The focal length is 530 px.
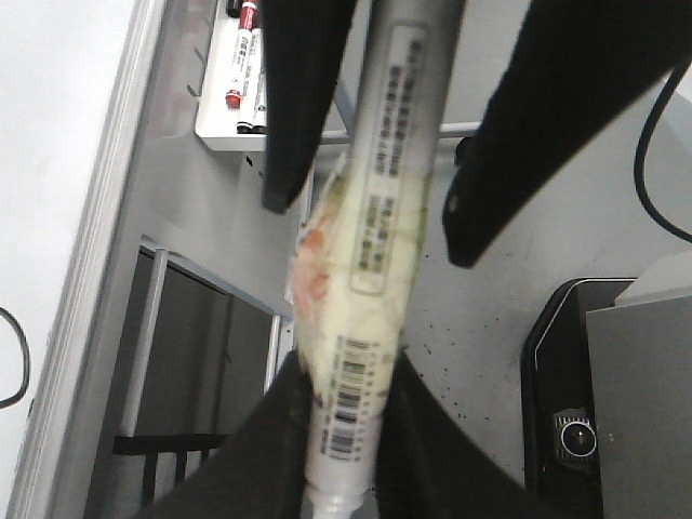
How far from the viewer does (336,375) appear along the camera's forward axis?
94 mm

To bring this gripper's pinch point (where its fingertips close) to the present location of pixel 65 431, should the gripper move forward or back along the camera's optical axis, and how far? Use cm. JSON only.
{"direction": "forward", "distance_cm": 15.4}

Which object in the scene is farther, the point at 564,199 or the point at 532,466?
the point at 564,199

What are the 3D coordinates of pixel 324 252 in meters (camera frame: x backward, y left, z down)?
(-0.093, 0.004, 0.003)

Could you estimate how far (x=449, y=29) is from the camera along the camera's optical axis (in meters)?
0.081

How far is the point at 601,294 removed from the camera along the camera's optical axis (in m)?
0.881

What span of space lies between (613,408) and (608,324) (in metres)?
0.111

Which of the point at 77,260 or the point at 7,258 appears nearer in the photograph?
the point at 7,258

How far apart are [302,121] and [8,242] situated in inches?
9.69

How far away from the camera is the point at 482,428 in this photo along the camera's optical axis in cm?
95.6

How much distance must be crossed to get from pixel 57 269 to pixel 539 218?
37.39 inches

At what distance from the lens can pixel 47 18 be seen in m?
0.300

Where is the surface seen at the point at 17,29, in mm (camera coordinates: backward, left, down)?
(-287, 176, -111)

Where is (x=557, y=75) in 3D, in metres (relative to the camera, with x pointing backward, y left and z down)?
(-0.075, -0.029, -0.023)

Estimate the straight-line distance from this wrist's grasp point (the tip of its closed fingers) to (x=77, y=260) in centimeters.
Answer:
22.7

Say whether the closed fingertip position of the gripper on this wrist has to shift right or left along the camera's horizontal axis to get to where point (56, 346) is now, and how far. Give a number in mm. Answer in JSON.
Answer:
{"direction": "left", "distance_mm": 148}

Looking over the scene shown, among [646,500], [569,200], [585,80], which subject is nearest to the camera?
[585,80]

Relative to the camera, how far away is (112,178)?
30.9 centimetres

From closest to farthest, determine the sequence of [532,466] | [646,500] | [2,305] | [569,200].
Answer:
[2,305] < [646,500] < [532,466] < [569,200]

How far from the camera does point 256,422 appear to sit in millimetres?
83

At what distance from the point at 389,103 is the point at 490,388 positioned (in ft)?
3.194

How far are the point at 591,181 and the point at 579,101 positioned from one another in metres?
1.098

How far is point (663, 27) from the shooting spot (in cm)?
6.9

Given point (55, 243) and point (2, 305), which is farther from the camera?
point (55, 243)

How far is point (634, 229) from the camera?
1.020 metres

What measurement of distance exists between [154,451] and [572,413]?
0.627 m

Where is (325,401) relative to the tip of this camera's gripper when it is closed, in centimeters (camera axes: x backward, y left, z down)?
(2.1, 0.3, -0.4)
